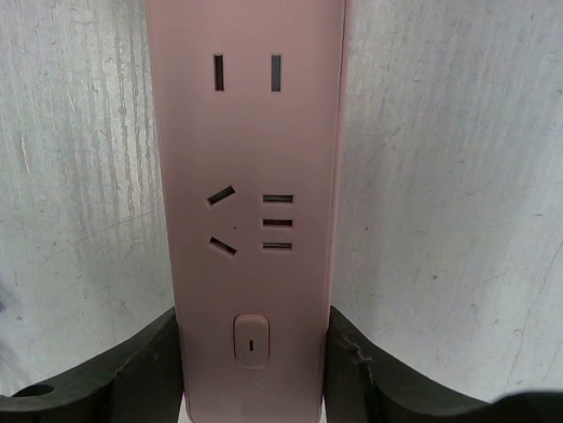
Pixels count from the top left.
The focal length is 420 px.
Input: Are my fingertips within 20 centimetres of the pink power strip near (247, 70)? (Y/N)
Output: Y
